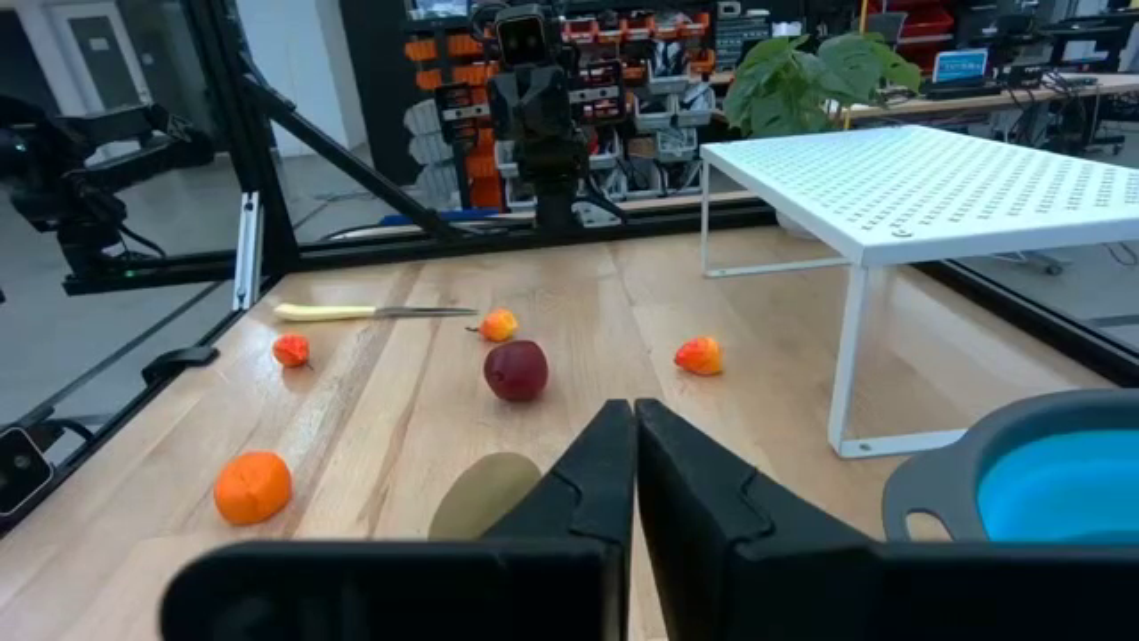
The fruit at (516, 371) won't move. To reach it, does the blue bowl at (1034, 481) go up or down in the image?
up
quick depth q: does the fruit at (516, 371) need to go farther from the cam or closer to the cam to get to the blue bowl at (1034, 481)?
closer
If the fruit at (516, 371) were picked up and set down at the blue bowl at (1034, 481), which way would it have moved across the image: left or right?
right
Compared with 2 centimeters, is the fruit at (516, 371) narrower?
nope
